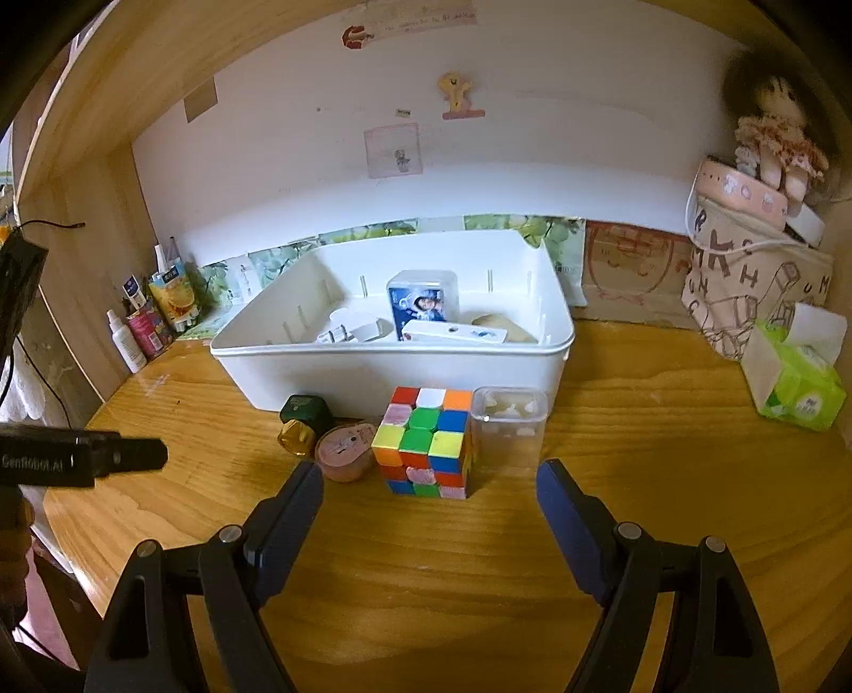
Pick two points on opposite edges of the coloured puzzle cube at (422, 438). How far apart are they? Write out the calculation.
True size ≈ 7.3 cm
Edge pixels: (418, 495), (426, 388)
Size in pixels = √((426 - 418)² + (495 - 388)²) = 107 px
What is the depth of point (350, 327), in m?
0.366
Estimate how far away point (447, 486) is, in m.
0.203
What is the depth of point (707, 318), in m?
0.294
